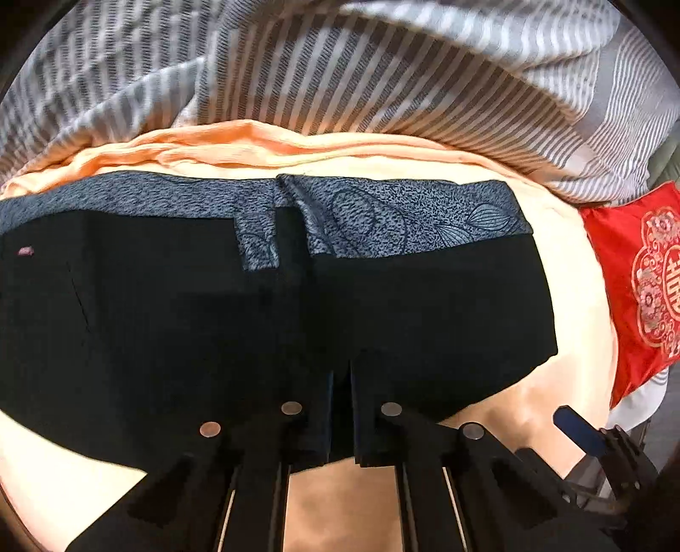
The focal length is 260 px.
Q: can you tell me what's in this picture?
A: a black gripper is over a black garment with a grey-blue patterned band, lying on a pale orange surface with striped fabric behind it and a red item with a floral design off to the right.
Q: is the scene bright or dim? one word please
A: bright
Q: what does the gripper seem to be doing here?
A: handling or folding clothing
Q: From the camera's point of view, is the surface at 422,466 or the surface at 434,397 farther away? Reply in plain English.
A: Between the surface at 434,397 and the surface at 422,466, the greater distance from the camera belongs to the surface at 434,397.
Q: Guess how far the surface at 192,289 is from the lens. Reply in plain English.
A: The scene depth at the surface at 192,289 is 15.0 cm.
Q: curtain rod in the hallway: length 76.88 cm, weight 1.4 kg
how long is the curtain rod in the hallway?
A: the curtain rod in the hallway is 76.88 cm long.
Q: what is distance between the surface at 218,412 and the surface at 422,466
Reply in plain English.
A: distance from the surface at 218,412 to the surface at 422,466 is roughly 11.7 cm
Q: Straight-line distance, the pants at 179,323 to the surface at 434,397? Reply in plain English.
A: Going straight from the pants at 179,323 to the surface at 434,397 covers 16.5 cm.
